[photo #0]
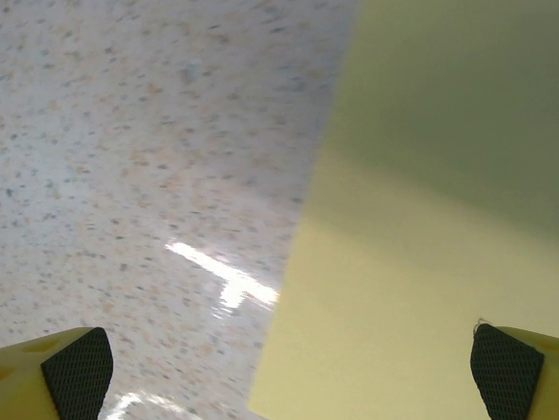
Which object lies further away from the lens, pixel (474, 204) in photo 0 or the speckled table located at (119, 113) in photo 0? the speckled table located at (119, 113) in photo 0
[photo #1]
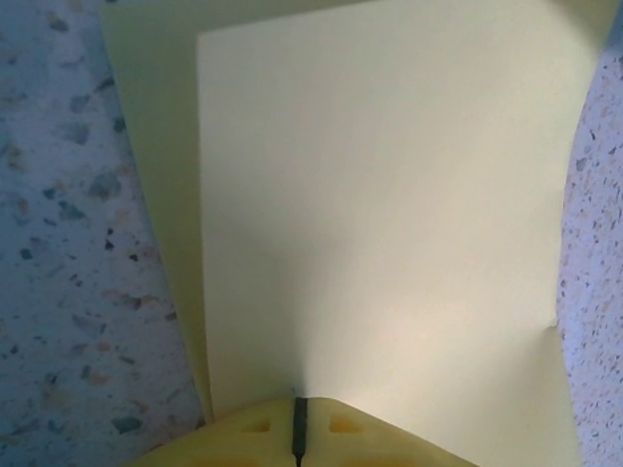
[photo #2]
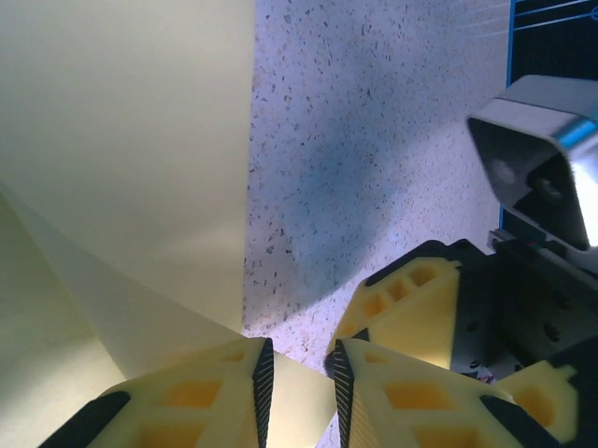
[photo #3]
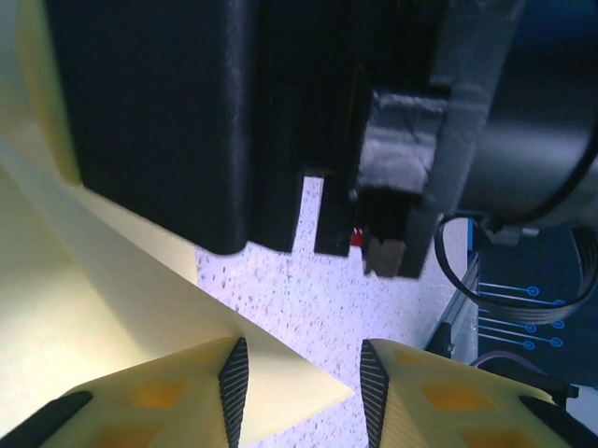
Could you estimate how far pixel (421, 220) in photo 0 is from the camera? 140 mm
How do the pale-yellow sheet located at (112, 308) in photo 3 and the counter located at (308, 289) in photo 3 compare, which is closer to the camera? the pale-yellow sheet
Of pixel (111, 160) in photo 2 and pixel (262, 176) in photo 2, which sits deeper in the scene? pixel (262, 176) in photo 2
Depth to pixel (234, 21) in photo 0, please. 147 mm
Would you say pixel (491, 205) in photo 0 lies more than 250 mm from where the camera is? no
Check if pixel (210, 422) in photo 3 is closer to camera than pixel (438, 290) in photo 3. yes
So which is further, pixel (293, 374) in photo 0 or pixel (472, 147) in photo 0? pixel (293, 374) in photo 0
